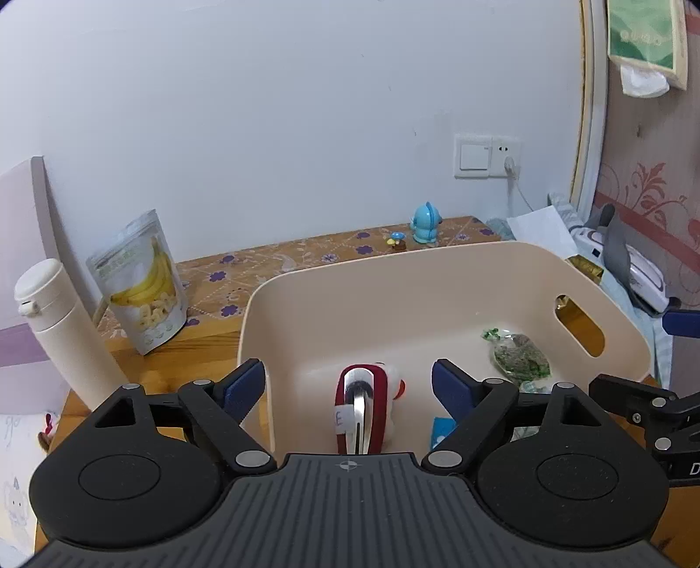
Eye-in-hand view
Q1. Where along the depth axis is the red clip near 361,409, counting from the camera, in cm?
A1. around 25.1 cm

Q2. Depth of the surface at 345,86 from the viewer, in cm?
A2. around 46.7 cm

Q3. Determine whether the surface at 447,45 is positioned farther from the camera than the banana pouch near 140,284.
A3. yep

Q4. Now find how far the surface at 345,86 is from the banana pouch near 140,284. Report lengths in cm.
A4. around 43.1 cm

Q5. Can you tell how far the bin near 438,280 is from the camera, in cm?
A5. around 31.4 cm

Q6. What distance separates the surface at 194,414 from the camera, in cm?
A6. around 7.5 cm

